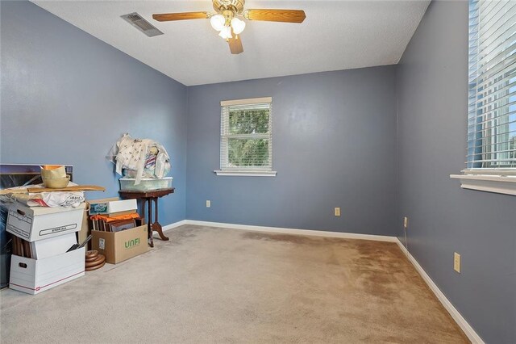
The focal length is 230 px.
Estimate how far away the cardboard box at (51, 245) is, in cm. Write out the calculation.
Edge pixels: (31, 252), (77, 240)
Real span ≈ 38.1 cm
Span in pixels = √((77 − 31)² + (252 − 240)²) = 48 px
Distance from the camera = focal length × real span ÷ span in pixels = 230 × 38.1 ÷ 48 = 182.6 cm
